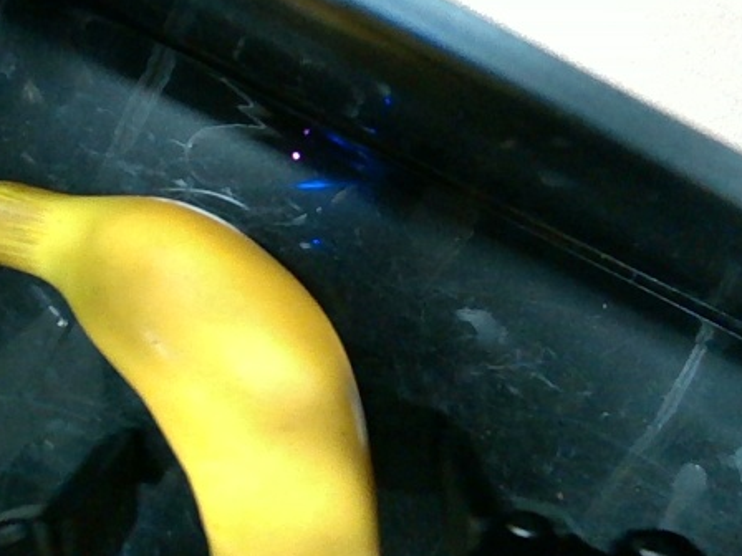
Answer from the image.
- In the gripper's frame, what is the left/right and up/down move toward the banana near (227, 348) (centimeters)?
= left: 0.8 / up: 4.3
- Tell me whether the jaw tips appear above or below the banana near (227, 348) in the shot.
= below
